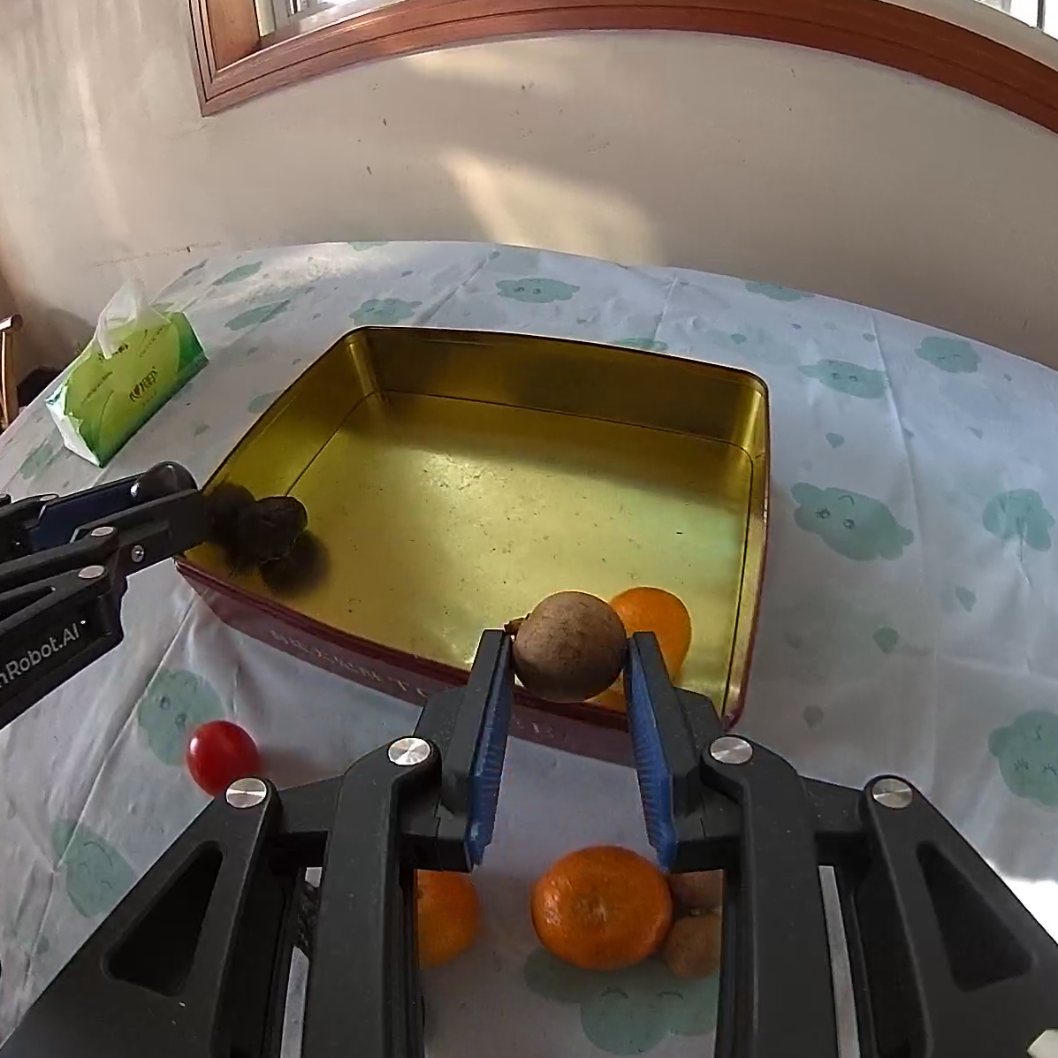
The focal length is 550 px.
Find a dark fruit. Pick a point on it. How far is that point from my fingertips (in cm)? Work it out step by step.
Where the fingertips would meet: pixel (570, 659), depth ≈ 12.9 cm
Dark fruit: pixel (567, 652), depth ≈ 11.0 cm
Ahead = object depth - fingertip depth = 11.0 - 12.9 = -1.9 cm
Right of the fingertips ≈ -0.1 cm
Down from the fingertips ≈ -0.7 cm
Distance = √(ahead² + right² + down²) = √((-1.9)² + (-0.1)² + (-0.7)²) = 2.0 cm
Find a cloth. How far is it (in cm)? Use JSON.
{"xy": [1014, 605], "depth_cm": 20.1}
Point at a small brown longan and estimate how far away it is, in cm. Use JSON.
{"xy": [695, 940], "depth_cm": 11.8}
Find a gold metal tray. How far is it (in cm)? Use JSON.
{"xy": [469, 477], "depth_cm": 27.4}
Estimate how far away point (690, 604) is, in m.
0.221
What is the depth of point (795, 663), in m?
0.199
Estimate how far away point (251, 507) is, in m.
0.229
